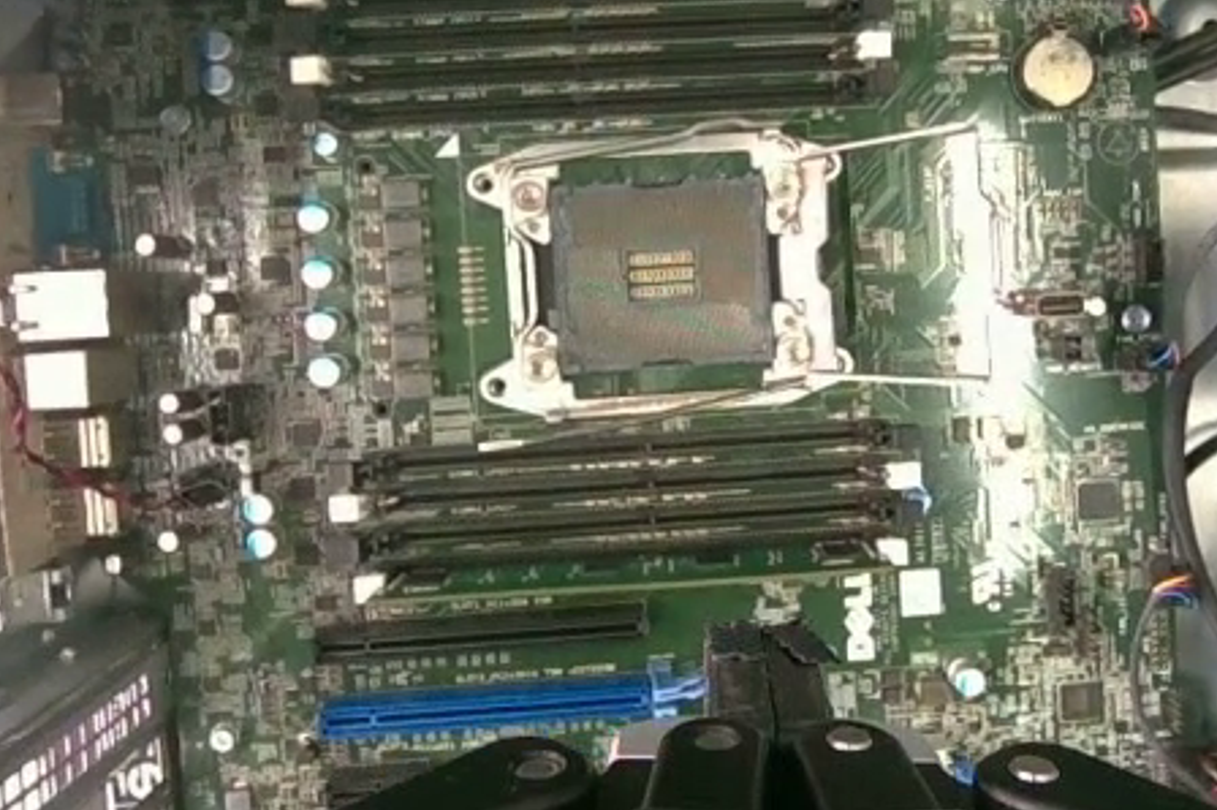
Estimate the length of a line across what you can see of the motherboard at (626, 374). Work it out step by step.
Real size ≈ 30.0 cm
Edges: (43, 425), (1158, 329)
Size in pixels = sqrt((1158 - 43)^2 + (425 - 329)^2) = 1119 px
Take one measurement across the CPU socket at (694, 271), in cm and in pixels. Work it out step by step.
Real size ≈ 8.4 cm
Edges: (510, 284), (819, 263)
Size in pixels = sqrt((819 - 510)^2 + (284 - 263)^2) = 310 px
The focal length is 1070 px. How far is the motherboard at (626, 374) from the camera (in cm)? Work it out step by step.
Depth = focal length * real size / size in pixels = 1070 * 30.0 / 1119 = 28.7 cm
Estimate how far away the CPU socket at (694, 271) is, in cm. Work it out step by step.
Depth = focal length * real size / size in pixels = 1070 * 8.4 / 310 = 29.0 cm
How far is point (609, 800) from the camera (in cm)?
10.3
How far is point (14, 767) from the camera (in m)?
0.222
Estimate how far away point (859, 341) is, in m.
0.299
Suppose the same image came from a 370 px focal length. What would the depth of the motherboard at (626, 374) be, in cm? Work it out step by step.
Depth = focal length * real size / size in pixels = 370 * 30.0 / 1119 = 9.9 cm
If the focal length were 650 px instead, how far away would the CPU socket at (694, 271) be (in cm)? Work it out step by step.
Depth = focal length * real size / size in pixels = 650 * 8.4 / 310 = 17.6 cm
